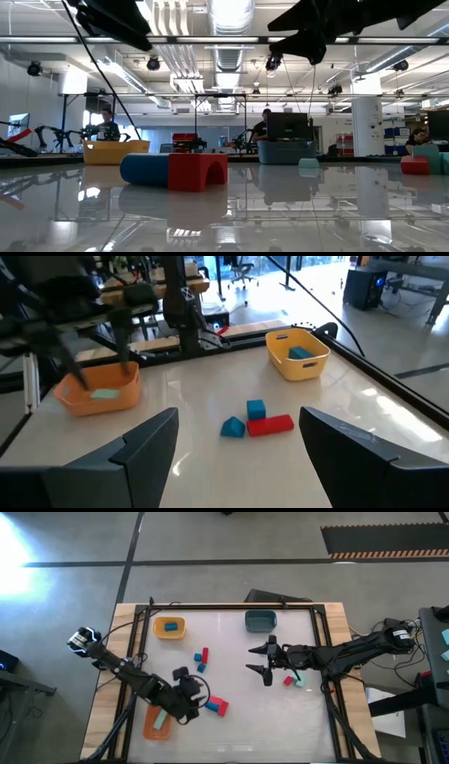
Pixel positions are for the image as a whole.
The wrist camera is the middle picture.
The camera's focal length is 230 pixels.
How far does the blue cube seen at (256, 408) lie from the point of view of this shot? I need it in cm. No need to be exact.

39

Please report the distance between the lens and the red bar seen at (270, 425). I need it in cm. No need to be exact.

38

Tell me the width of the blue cube seen at (256, 408) in the real world. I need it in cm. No need to be exact.

3

What's the as-the-crow-flies distance from the blue cube seen at (256, 408) to the red bar seen at (270, 425)? I need it in cm. No need to be exact.

4

